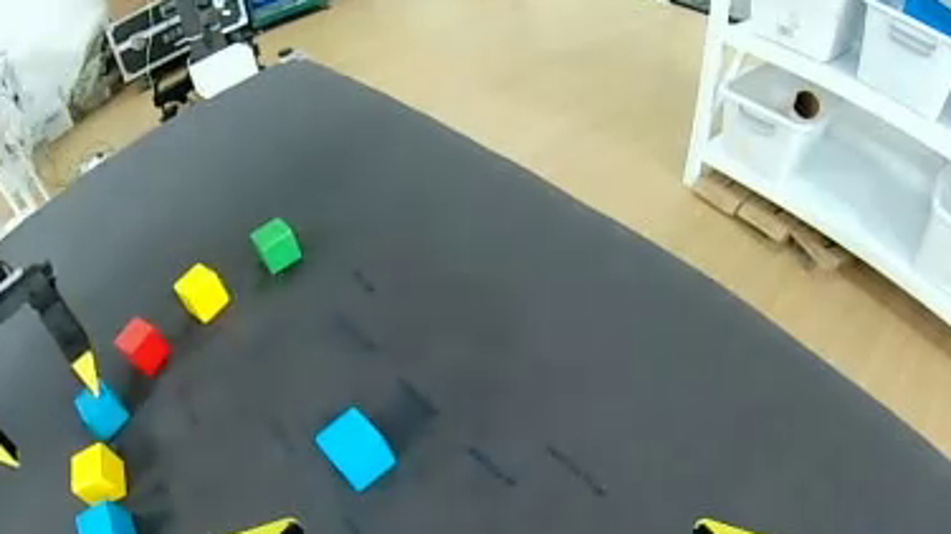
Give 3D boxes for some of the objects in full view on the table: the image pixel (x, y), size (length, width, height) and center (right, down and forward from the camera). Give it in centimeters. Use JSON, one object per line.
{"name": "blue cube", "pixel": [352, 444], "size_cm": [3.3, 3.0, 2.9], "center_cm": [-6.7, 10.5, 28.6]}

